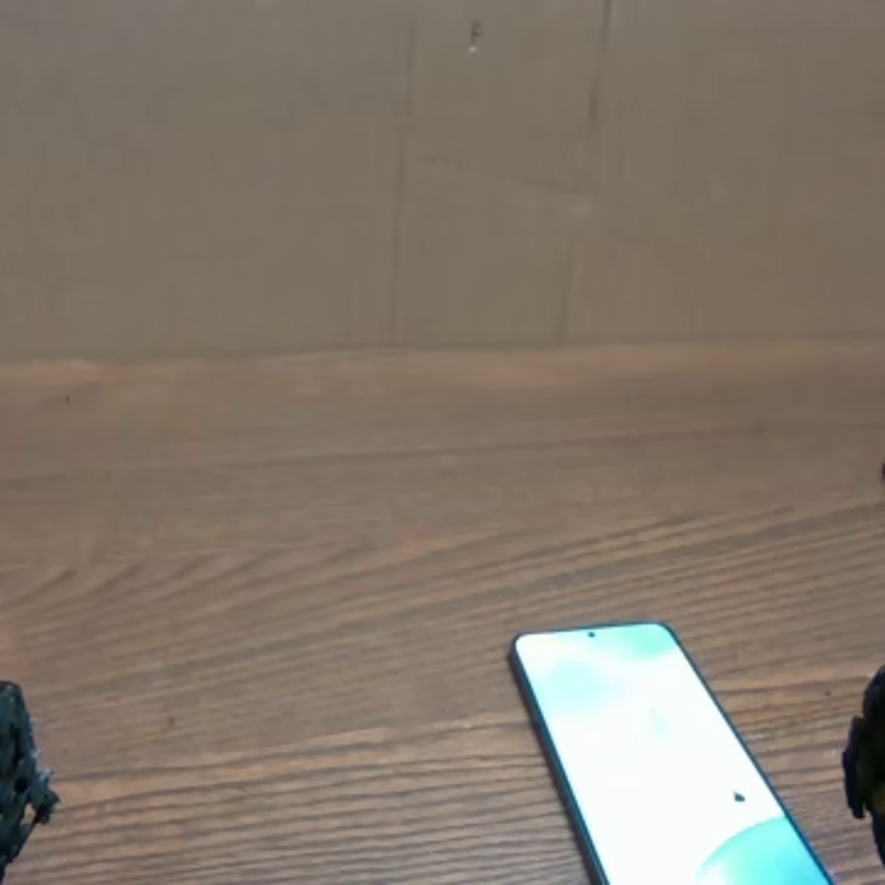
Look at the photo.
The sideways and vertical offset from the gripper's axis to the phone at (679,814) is 0.090 m to the right and 0.166 m down.
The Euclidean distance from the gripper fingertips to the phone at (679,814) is 0.225 m.
